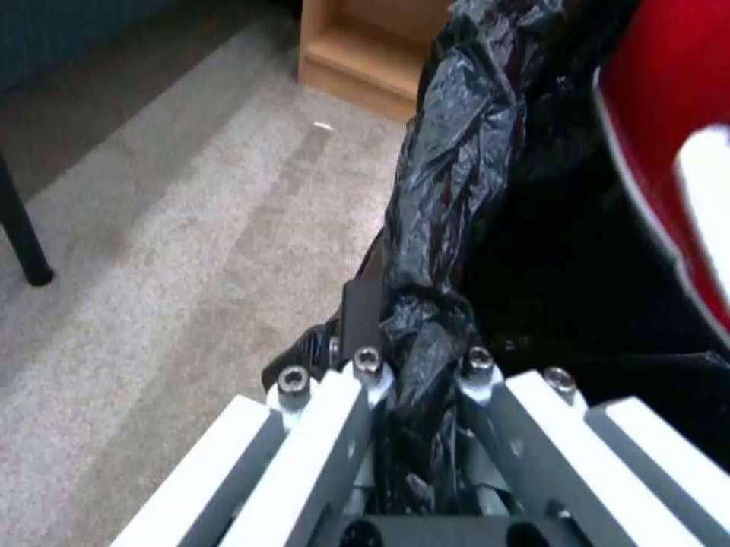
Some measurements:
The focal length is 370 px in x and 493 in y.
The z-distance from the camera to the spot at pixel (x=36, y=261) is 18.5 inches.
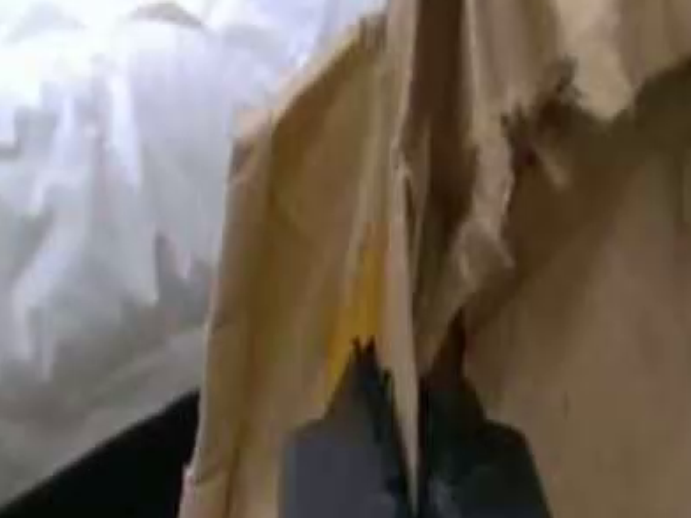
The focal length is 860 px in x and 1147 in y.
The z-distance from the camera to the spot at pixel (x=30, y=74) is 26.3 inches.
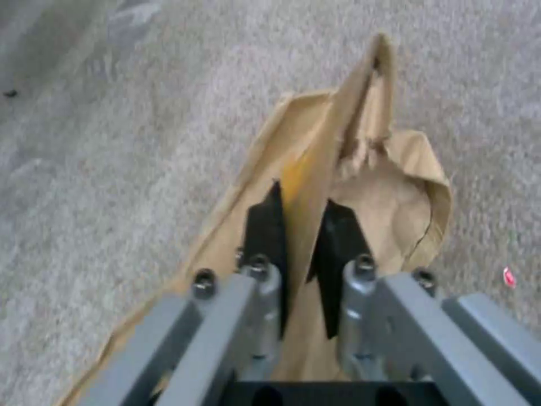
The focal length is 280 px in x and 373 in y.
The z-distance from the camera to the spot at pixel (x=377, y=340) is 3.2 inches.
